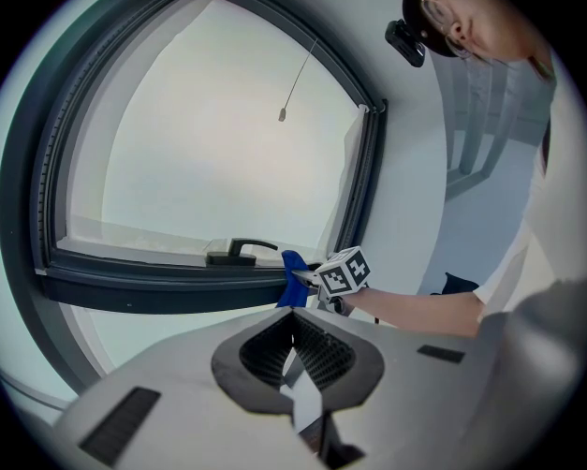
With the spot at pixel (245,195) as zero, what's the depth of the spot at pixel (311,169)? A rough figure will do. Roughly 10 centimeters farther from the camera.
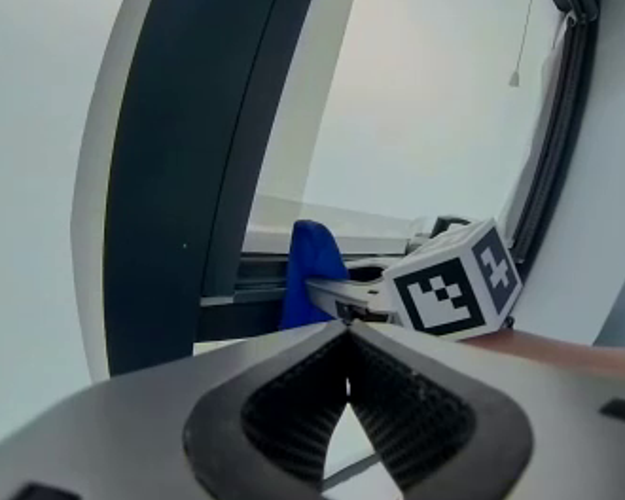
With the spot at pixel (122,48) as zero, what's the depth of the spot at pixel (442,42)? A rough figure will do. Roughly 17 centimeters farther from the camera.
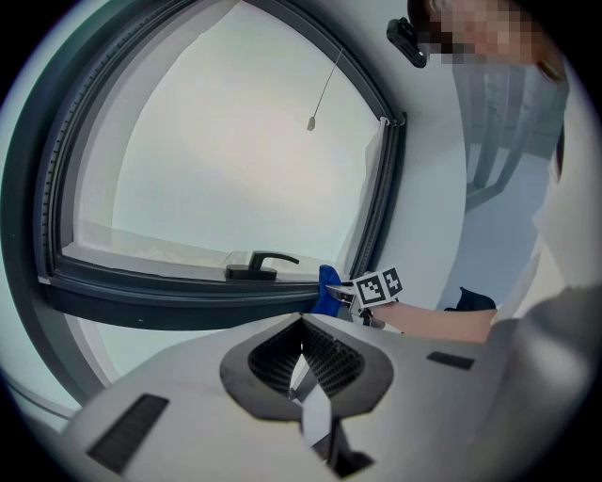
With the spot at pixel (307,194) as zero, what's the depth of the spot at pixel (403,231)? A rough figure will do. Roughly 10 centimeters farther from the camera.
